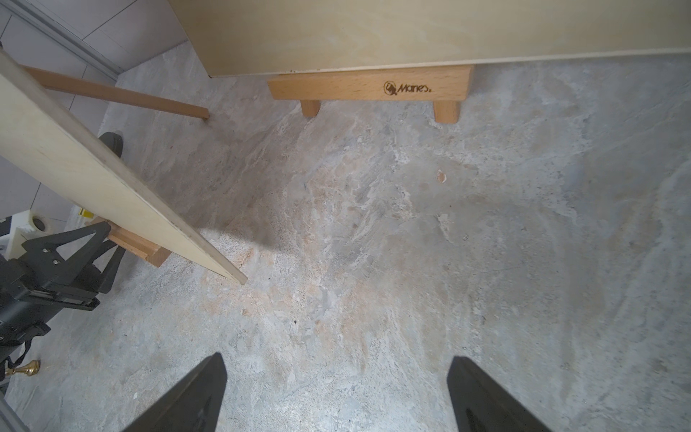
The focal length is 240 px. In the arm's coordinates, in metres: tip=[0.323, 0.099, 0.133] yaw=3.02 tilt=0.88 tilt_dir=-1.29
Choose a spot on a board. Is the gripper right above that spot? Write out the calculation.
Board: at (248, 36)
Where the gripper would land: (399, 339)
Gap right in the picture ≈ -0.118 m
Gap up in the picture ≈ 0.275 m
Picture right, in the arm's axes = (cos(yaw), sin(yaw)) = (cos(3.02), sin(3.02)) = (-0.993, 0.121)
Picture up, in the arm's axes = (-sin(yaw), cos(yaw)) = (-0.121, -0.993)
Move = gap right * picture right + gap up * picture up = -0.118 * (-0.993, 0.121) + 0.275 * (-0.121, -0.993) = (0.084, -0.287) m
Goal = tip + move = (0.323, 0.099) + (0.084, -0.287) = (0.407, -0.188) m
Distance to move = sqrt(0.084^2 + (-0.287)^2) = 0.299 m
Lined up (within 0.02 m)? 0.299 >= 0.02, so no
